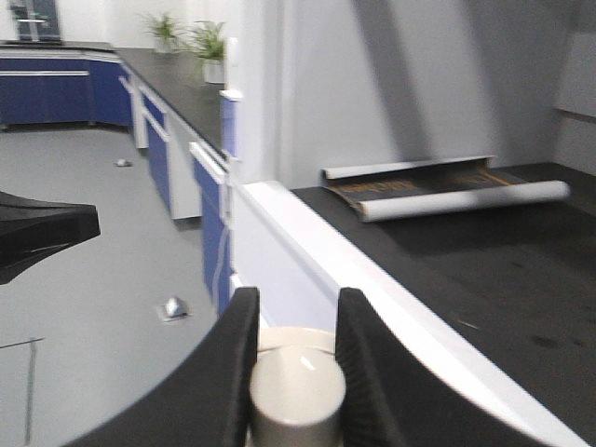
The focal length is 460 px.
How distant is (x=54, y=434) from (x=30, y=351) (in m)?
0.43

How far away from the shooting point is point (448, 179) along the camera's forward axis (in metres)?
0.97

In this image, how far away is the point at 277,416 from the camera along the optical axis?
86 millimetres

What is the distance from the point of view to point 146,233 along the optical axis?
2606 millimetres

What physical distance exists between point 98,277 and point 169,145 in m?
0.74

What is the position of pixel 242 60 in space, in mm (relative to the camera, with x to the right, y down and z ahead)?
(-94, -245, 763)

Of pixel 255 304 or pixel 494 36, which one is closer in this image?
pixel 255 304

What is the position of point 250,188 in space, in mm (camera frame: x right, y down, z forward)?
(-87, -35, 829)

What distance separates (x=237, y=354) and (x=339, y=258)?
51.8 cm

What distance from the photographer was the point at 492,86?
0.98 m

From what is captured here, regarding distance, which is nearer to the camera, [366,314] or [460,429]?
[460,429]

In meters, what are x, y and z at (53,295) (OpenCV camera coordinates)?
(-1.065, 0.380, 2.006)

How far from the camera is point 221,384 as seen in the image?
0.08 m

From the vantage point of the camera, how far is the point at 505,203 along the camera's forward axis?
2.651 ft

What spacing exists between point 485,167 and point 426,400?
1.05 metres

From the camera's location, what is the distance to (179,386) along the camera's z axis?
0.08m

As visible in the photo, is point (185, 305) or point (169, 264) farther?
point (169, 264)

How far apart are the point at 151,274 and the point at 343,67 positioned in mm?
1696

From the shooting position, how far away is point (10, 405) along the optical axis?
1.45m

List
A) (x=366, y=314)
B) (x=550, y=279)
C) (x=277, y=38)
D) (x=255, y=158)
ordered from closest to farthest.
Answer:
(x=366, y=314)
(x=550, y=279)
(x=277, y=38)
(x=255, y=158)

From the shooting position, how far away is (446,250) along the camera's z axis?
2.223ft

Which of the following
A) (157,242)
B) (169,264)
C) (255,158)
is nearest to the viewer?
(255,158)

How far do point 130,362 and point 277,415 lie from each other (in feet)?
5.78
